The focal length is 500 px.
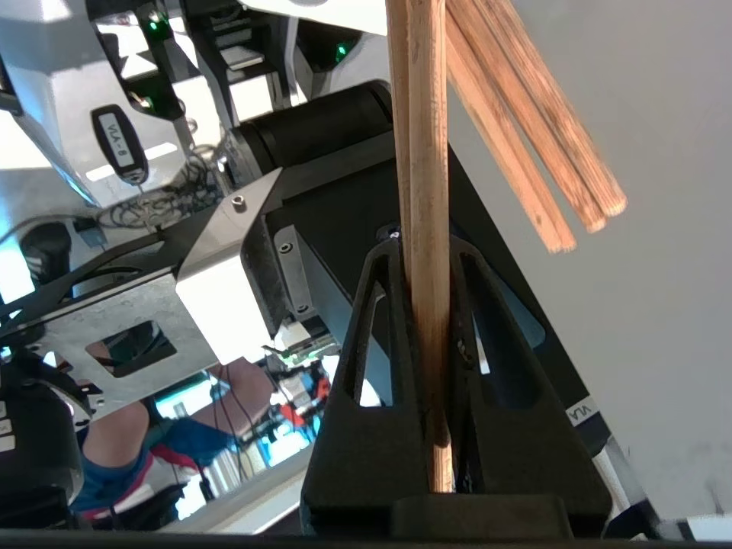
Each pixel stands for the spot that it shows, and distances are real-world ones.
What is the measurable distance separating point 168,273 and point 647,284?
1.004ft

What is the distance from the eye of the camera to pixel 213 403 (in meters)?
1.610

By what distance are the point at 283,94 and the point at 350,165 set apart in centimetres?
33.9

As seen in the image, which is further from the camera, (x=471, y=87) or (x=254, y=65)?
(x=254, y=65)

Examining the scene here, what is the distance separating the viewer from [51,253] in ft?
3.855

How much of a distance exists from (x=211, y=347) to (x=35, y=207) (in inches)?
35.94

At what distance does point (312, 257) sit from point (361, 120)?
0.527ft

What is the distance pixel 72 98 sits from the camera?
54.9 centimetres

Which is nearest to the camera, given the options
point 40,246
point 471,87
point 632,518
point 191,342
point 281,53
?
point 471,87

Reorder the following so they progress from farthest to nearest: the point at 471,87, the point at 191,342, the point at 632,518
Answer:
the point at 191,342 > the point at 632,518 > the point at 471,87

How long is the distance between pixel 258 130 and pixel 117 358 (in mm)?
234

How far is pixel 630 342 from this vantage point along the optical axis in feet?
0.561

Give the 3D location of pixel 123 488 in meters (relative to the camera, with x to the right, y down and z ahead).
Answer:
(-0.635, 0.561, 1.289)

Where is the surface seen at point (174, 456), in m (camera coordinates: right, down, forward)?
(-0.579, 0.550, 1.492)

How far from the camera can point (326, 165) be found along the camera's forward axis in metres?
0.413

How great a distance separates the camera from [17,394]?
0.344m

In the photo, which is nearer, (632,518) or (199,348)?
(632,518)

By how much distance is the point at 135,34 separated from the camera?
0.569 meters

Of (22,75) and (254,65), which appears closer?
(22,75)

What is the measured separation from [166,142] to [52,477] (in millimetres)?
488

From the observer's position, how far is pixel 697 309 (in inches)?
6.04

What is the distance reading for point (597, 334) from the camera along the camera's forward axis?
0.587ft

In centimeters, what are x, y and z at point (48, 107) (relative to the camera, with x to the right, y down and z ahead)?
(-35.1, -18.4, 54.9)
